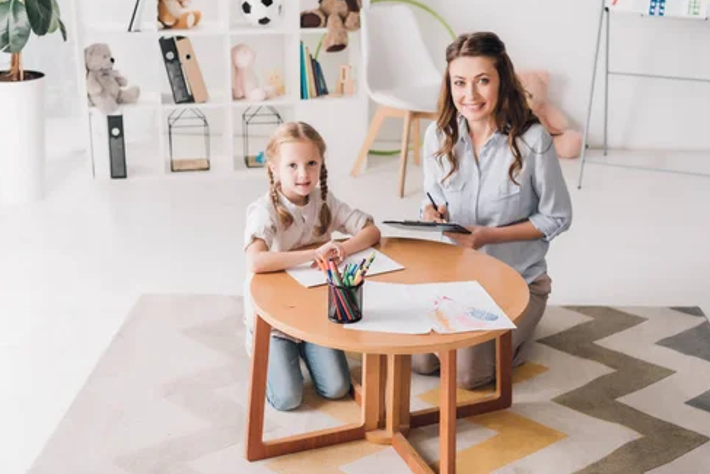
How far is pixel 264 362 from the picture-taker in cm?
210

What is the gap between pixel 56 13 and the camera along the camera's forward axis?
12.3ft

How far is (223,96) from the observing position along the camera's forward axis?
4.35 m

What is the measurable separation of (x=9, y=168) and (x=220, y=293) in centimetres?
129

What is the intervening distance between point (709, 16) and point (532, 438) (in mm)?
2359

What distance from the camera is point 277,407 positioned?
238 cm

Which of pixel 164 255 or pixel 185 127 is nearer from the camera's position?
pixel 164 255

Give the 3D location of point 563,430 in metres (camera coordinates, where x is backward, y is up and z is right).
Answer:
(-2.30, -0.46, 0.49)

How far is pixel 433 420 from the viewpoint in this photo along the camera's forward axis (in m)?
2.31

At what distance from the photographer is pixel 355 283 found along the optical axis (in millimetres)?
1872

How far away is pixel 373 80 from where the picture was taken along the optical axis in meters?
4.15

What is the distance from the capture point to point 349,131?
434 cm

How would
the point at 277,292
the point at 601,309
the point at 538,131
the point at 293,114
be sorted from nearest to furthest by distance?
the point at 277,292 → the point at 538,131 → the point at 601,309 → the point at 293,114

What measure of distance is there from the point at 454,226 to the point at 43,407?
3.60 ft

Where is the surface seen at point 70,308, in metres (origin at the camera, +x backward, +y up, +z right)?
(-2.96, -0.22, -0.86)

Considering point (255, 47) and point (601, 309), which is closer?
point (601, 309)

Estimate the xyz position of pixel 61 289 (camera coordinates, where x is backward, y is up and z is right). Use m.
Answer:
(-3.10, -0.17, -0.93)

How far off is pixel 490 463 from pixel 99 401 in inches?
38.0

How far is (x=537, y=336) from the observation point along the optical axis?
2792 mm

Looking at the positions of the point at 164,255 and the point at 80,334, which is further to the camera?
the point at 164,255

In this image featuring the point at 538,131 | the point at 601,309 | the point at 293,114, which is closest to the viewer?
the point at 538,131

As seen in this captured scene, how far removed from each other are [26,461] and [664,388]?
1.57 m

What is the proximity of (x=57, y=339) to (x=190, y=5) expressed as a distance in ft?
7.76
